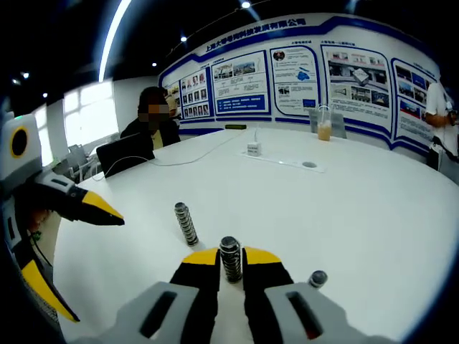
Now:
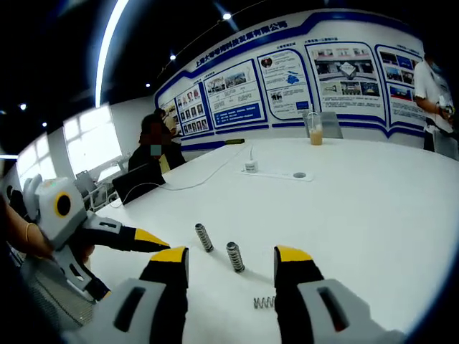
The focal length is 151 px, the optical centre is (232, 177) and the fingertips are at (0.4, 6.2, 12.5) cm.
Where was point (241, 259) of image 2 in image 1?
[240, 265]
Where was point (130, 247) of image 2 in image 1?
[78, 215]
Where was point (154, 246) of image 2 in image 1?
[104, 216]
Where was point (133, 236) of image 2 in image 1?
[82, 199]
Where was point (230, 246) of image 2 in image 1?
[227, 243]
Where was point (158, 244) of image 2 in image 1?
[109, 214]
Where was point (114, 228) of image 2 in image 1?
[64, 187]
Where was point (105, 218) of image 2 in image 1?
[60, 176]
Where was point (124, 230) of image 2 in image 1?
[75, 190]
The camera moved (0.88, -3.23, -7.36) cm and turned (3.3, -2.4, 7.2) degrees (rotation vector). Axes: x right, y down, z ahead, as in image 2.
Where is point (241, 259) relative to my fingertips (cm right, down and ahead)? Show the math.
In image 1: (240, 265)
Lens distortion: significant, but it mostly cancels in the depth
Without the rotation = (240, 265) rotated by (-3.3, 2.4, -7.2) degrees = (259, 275)
Shift in x = 259 - 241 = 18 px
Pixels from centre = 259 - 232 = 27 px
Depth = (focal length × move right - pixels from centre × move ahead) / shift = (151 × 0.88 - 27 × (-7.36)) / 18 = (132.88 - (-198.72)) / 18 = 331.6 / 18 = 18.4 cm
Right of the camera ≈ 1.2 cm
Down from the camera ≈ 11.2 cm
Offset = (right, down, depth) - fingertips = (1.2, 11.2, 18.4) - (0.4, 6.2, 12.5) = (0.8, 5.0, 5.9) cm
Between the fingers? no
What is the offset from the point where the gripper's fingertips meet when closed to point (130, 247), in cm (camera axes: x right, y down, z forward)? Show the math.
In image 1: (78, 215)
Lens distortion: too large to triangulate
Depth ≈ 13.8 cm
Right of the camera ≈ -12.4 cm
Down from the camera ≈ 8.6 cm
Offset = (right, down, depth) - fingertips = (-12.4, 8.6, 13.8) - (0.4, 6.2, 12.5) = (-12.8, 2.4, 1.3) cm
Between the fingers? no
